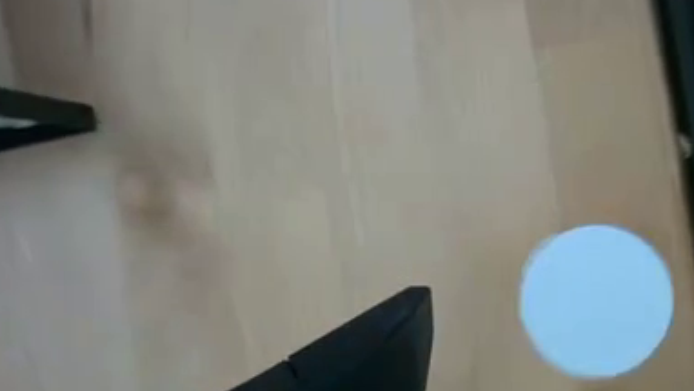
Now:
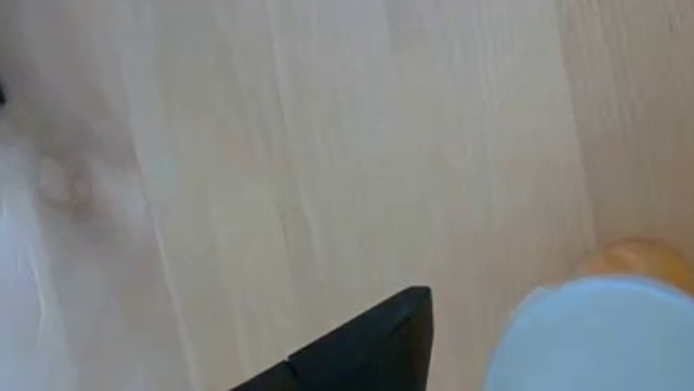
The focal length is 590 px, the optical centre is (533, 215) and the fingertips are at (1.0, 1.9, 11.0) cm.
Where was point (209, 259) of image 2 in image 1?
[267, 256]
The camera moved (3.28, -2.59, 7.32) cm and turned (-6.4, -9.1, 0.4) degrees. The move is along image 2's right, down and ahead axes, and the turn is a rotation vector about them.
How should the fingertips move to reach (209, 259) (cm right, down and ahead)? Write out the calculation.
Match in image 1: (267, 256)
Lens distortion: small
Corrected for the turn = (267, 256) rotated by (6.4, 9.1, -0.4) degrees = (373, 191)
Parallax in x = 373 − 209 = 164 px
Pixels from centre = 373 − 533 = -160 px
Depth = (focal length × move right − pixels from centre × move ahead) ÷ parallax = (590 × 3.28 − (-160) × 7.32) ÷ 164 = (1935.2 − (-1171.2)) ÷ 164 = 3106.4 ÷ 164 = 18.9 cm
Right of the camera = (x − centre x) × depth ÷ focal length = (209 − 533) × 18.9 ÷ 590 = -10.4 cm
Down from the camera = (y − centre y) × depth ÷ focal length = (259 − 215) × 18.9 ÷ 590 = 1.4 cm
Offset = (right, down, depth) − fingertips = (-10.4, 1.4, 18.9) − (1.0, 1.9, 11.0) = (-11.4, -0.5, 7.9) cm
Would the fingertips close on that exact spot? no
